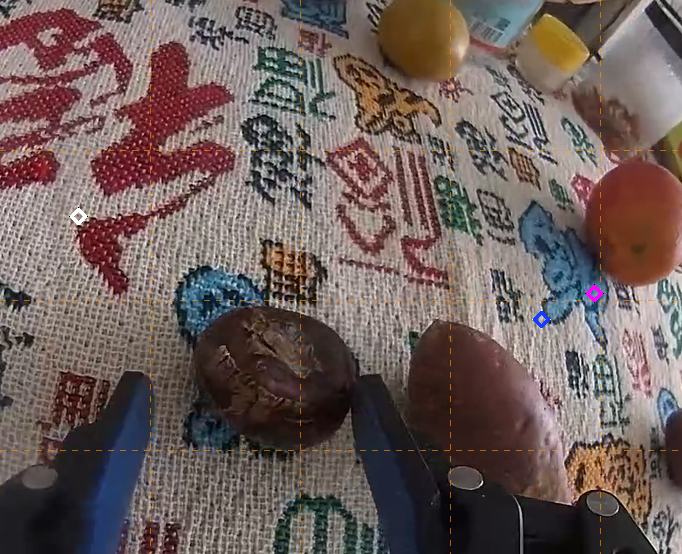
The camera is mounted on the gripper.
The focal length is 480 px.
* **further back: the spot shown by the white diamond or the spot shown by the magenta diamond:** The spot shown by the magenta diamond.
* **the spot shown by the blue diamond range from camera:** 211 millimetres.
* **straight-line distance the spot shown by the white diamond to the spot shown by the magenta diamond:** 252 millimetres.
